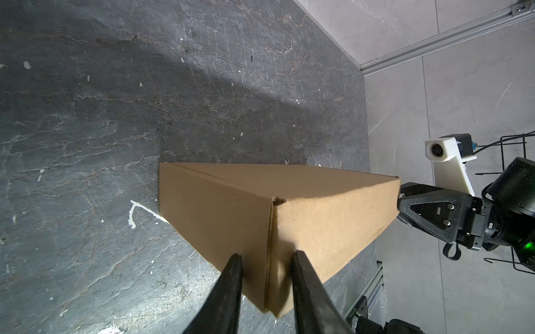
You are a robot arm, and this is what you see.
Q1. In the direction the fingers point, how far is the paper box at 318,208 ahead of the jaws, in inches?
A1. 0.7in.

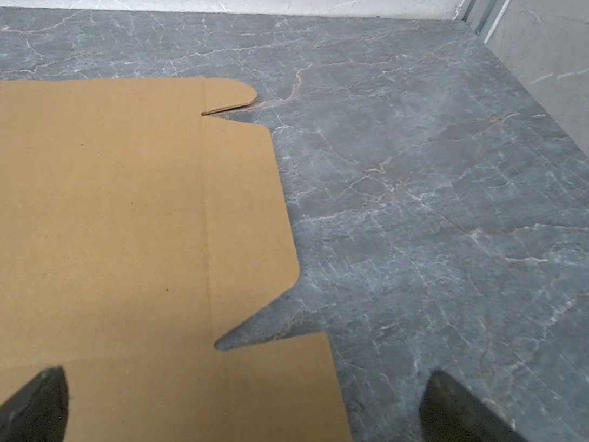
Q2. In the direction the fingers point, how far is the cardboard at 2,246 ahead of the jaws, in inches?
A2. 3.9in.

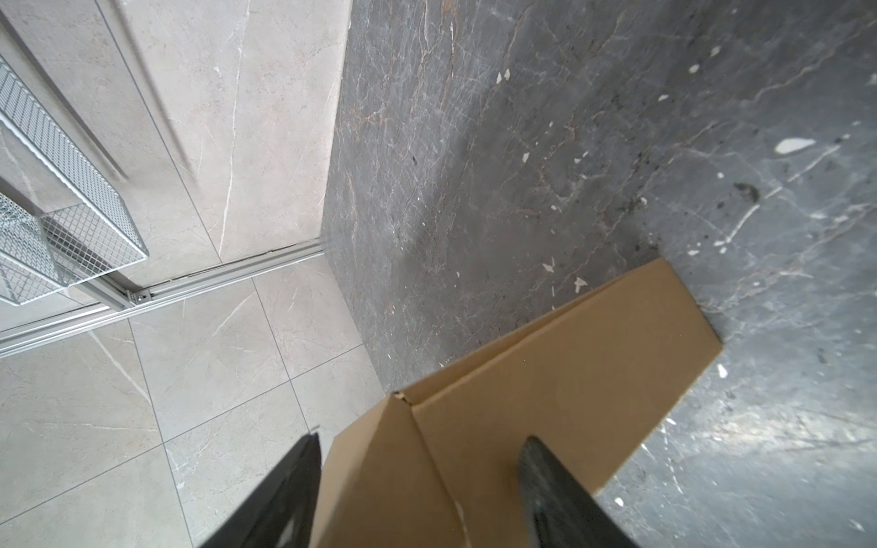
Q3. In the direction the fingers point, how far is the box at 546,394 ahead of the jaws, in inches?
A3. 0.8in.

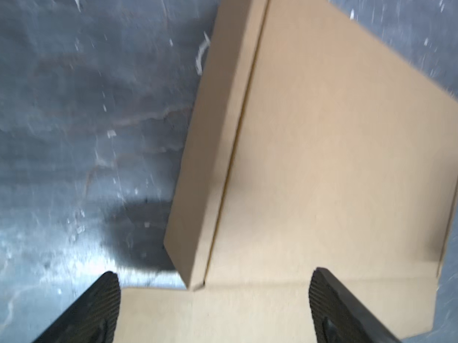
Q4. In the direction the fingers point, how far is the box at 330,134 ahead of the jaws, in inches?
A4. 3.3in.

